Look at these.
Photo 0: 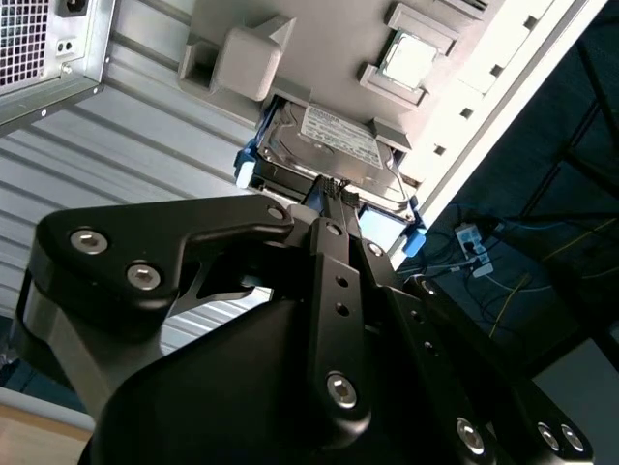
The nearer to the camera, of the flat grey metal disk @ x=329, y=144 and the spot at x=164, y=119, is the flat grey metal disk @ x=329, y=144.
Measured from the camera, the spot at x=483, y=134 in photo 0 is 13.7 in away.
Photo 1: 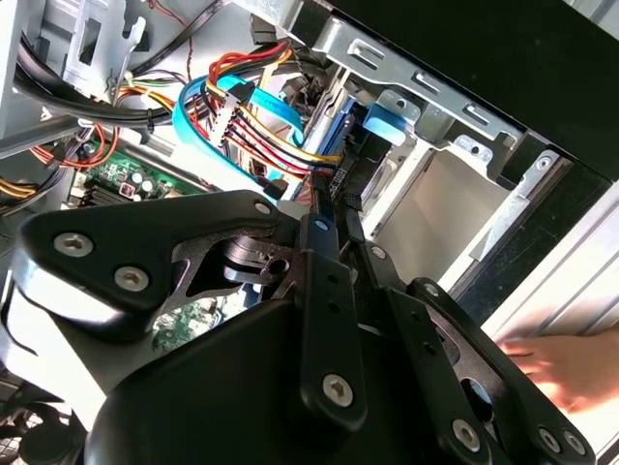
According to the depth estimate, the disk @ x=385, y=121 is 5.7 in from the camera.
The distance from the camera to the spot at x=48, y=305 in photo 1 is 2.6 in.
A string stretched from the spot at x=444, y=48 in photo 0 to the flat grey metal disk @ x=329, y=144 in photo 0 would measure 5.3 in.
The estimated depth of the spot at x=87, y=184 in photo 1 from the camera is 12.3 in.
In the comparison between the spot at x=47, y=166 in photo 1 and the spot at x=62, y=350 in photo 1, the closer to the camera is the spot at x=62, y=350 in photo 1.
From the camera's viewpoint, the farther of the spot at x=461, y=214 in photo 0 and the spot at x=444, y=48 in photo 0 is the spot at x=461, y=214 in photo 0.
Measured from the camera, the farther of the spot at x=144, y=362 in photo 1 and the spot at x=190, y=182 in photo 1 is the spot at x=190, y=182 in photo 1.
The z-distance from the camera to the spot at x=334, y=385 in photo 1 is 2.6 in.
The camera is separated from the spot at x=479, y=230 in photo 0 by 52.2 in.
